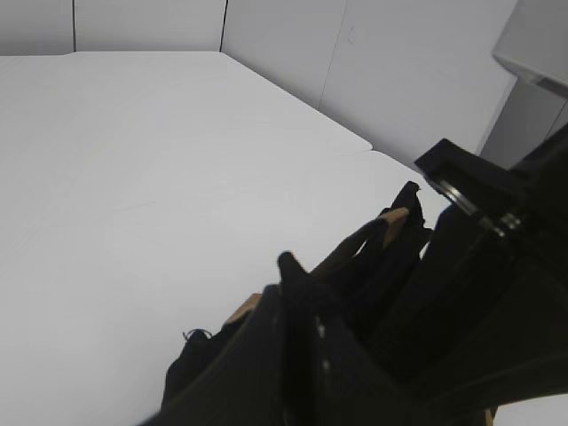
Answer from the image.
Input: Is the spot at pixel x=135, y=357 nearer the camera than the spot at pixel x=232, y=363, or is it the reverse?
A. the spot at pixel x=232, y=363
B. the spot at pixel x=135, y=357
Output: A. the spot at pixel x=232, y=363
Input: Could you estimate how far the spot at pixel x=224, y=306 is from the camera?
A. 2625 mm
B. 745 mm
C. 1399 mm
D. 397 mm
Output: D. 397 mm
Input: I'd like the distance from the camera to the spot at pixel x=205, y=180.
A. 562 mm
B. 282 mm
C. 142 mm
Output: A. 562 mm
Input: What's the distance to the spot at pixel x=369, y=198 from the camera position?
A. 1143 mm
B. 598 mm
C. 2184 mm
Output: B. 598 mm
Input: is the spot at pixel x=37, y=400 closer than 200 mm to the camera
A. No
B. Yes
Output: A. No
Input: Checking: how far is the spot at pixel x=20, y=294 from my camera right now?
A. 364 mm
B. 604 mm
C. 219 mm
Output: A. 364 mm
